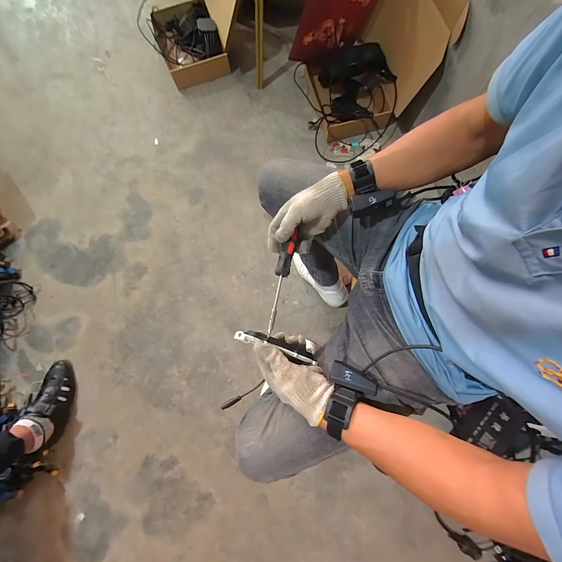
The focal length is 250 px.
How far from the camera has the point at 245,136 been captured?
106.1 centimetres

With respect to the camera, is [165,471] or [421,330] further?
[165,471]

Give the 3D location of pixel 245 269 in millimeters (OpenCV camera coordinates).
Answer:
(-138, -43, 967)

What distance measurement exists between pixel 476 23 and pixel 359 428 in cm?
105.2

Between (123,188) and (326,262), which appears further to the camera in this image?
(123,188)

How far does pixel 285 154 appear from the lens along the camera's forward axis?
3.574ft

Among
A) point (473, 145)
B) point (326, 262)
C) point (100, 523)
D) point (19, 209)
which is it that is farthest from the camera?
point (19, 209)

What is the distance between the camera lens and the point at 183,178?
101.6 cm

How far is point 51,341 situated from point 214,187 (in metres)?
0.820

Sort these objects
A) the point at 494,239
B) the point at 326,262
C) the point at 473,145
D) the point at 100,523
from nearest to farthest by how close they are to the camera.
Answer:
the point at 494,239, the point at 473,145, the point at 326,262, the point at 100,523

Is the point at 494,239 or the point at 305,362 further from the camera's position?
the point at 305,362

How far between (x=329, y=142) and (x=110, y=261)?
39.34 inches

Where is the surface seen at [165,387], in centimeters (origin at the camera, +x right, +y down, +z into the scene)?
(-40.5, 37.3, 87.7)

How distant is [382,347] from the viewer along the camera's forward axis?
0.415m

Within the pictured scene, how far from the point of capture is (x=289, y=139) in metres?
1.074

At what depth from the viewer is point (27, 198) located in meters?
0.989

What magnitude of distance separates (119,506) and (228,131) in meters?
1.399

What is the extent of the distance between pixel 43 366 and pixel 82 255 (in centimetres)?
41.1

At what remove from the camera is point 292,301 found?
0.932 meters

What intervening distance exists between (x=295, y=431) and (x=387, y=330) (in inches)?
8.70

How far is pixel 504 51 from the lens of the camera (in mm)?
623

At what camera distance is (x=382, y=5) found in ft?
3.103

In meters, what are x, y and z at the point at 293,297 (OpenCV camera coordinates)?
(0.047, 0.060, 0.933)
